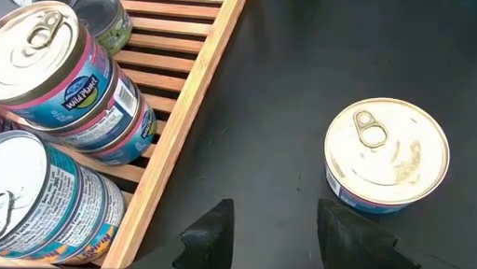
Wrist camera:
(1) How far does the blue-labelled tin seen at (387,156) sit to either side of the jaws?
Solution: Right 8.8 centimetres
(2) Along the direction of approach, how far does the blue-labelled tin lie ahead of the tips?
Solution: 10.4 centimetres
